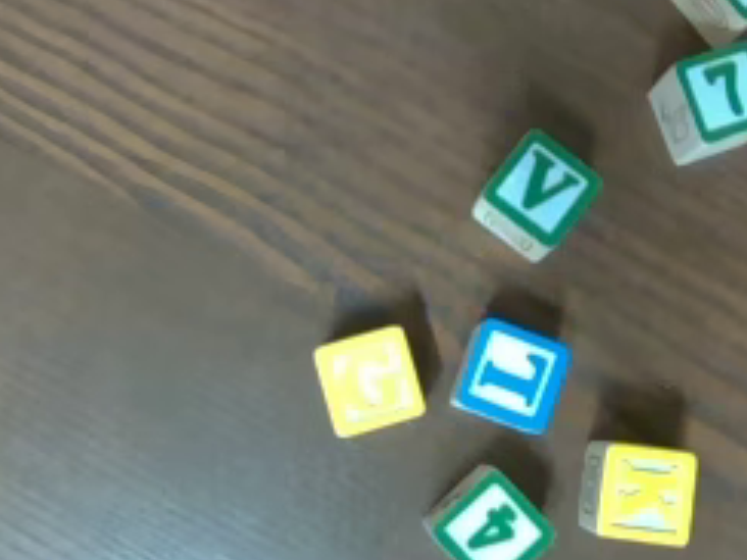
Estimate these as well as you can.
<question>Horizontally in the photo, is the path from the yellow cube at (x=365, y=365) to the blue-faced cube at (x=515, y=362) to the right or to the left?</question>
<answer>right</answer>
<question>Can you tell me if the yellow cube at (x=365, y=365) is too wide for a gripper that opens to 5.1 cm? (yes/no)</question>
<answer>no</answer>
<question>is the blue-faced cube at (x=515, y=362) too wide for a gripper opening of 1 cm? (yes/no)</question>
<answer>yes</answer>
